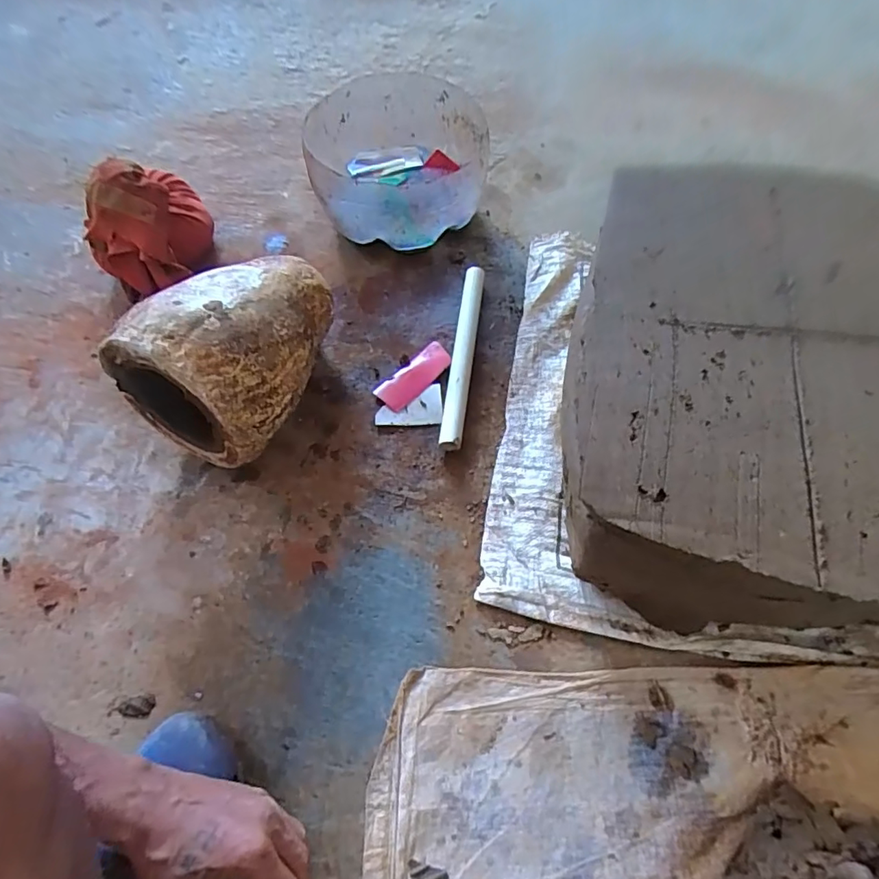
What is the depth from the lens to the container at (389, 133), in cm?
75.6
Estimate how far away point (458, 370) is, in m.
0.65
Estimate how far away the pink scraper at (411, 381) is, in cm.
66.1
